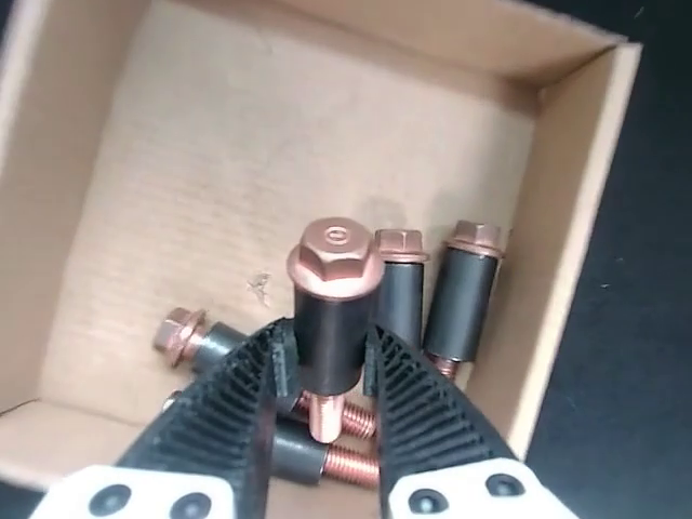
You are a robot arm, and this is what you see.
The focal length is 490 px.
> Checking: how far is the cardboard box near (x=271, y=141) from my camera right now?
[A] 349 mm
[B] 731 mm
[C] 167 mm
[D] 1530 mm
C
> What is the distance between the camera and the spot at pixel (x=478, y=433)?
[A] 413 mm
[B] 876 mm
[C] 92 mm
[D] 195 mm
C
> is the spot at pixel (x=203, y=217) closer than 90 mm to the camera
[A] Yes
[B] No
B
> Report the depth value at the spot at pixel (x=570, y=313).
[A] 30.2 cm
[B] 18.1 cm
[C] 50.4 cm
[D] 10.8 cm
B
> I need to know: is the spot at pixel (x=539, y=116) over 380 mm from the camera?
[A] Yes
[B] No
B
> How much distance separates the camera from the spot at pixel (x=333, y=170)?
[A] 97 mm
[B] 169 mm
B
